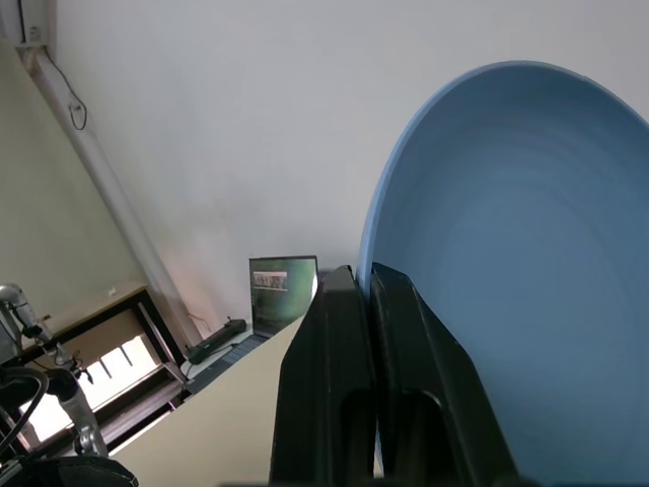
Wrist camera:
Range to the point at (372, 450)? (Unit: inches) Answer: 2.6 inches
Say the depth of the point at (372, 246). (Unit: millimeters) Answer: 93 millimeters
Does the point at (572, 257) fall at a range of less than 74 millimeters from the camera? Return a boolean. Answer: false
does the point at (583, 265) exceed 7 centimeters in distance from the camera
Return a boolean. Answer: true
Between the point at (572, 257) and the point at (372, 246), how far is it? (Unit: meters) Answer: 0.103 meters
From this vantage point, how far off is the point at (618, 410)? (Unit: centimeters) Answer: 13.8 centimeters
